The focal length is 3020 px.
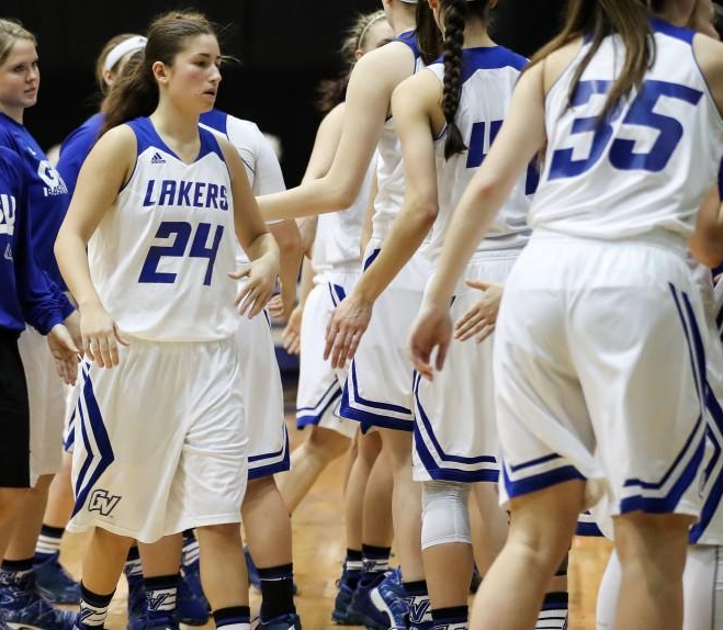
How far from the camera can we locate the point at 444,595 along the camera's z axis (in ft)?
23.2

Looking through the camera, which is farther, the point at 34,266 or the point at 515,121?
the point at 34,266

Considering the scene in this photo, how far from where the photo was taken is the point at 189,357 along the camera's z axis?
7277 mm

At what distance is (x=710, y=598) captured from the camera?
18.8 feet

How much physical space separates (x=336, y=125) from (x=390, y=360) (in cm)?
91

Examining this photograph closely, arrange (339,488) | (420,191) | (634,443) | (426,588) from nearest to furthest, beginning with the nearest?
(634,443) < (420,191) < (426,588) < (339,488)

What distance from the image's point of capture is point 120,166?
7.19 metres

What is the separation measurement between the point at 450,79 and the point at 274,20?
18.3 metres

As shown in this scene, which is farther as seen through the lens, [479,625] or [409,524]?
[409,524]

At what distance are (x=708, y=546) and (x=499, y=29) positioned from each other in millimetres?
17706

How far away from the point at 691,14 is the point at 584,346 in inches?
56.4

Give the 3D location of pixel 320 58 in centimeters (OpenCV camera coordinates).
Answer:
(-33, -211, 2488)

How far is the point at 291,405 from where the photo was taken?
21585 mm

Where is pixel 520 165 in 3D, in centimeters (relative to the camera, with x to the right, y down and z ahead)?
(28, -27, 540)

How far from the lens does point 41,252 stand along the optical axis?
8.72 m

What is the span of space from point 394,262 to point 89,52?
19006mm

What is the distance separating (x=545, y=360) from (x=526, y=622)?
45cm

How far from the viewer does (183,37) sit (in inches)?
291

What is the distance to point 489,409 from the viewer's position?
6.96 meters

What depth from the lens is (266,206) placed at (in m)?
7.53

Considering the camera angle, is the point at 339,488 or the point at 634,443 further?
the point at 339,488

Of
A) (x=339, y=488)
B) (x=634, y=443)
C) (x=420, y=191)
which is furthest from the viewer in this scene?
(x=339, y=488)

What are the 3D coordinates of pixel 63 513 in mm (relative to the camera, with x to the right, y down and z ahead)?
(-966, 641, 9758)
